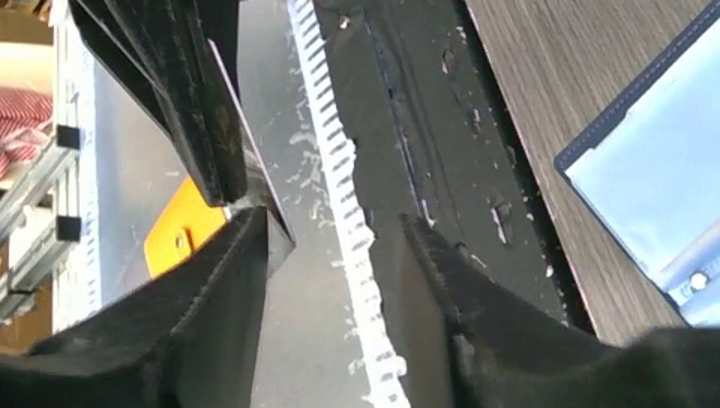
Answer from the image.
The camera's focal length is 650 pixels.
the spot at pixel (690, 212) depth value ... 0.252m.
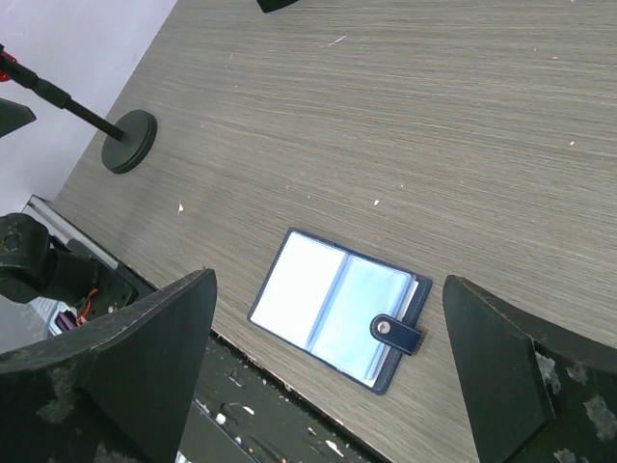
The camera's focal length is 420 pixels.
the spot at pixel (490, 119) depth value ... 0.369m.
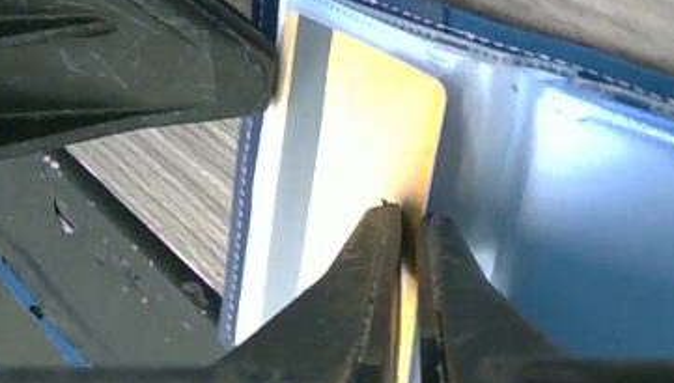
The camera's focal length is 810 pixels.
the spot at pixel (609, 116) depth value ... 0.124m.
